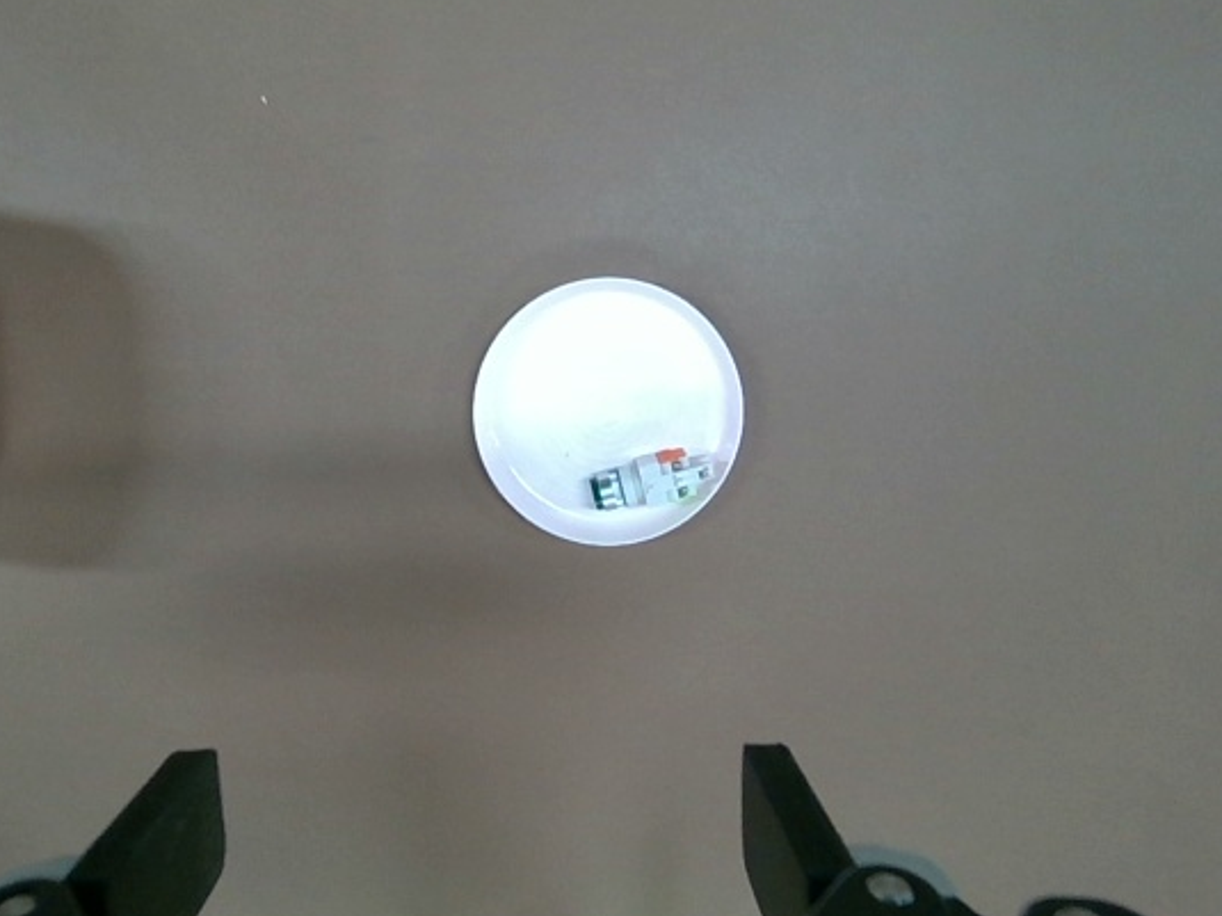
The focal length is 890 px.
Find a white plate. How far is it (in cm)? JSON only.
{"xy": [608, 371], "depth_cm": 61.6}
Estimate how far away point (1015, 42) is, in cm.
57.6
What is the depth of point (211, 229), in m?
0.621
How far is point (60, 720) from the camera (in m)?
0.678
